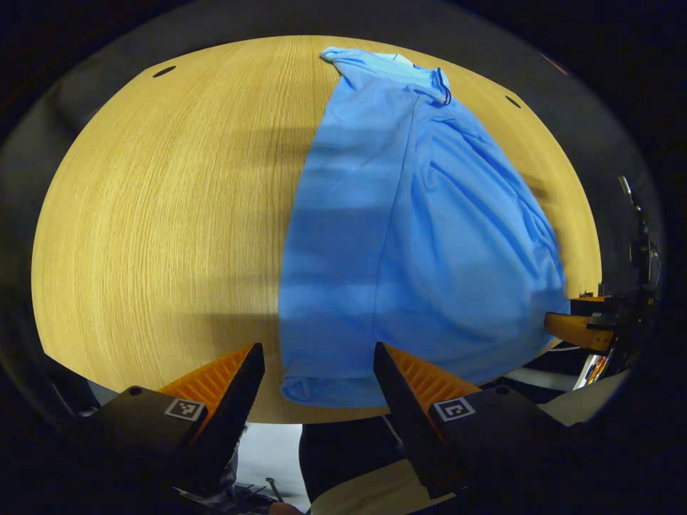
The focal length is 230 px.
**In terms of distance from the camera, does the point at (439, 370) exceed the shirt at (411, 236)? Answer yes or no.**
No

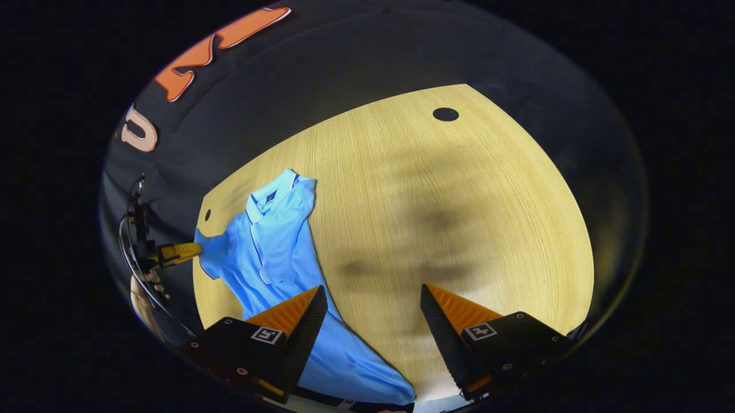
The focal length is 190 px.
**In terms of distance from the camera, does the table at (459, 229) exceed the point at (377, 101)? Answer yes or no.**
No

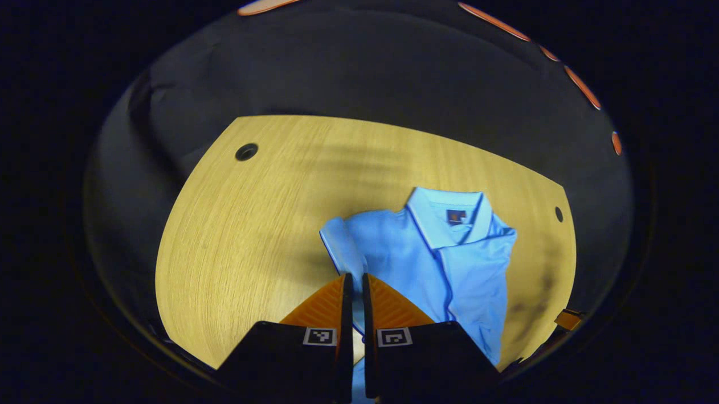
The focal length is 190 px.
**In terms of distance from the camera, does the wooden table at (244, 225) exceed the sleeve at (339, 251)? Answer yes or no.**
Yes

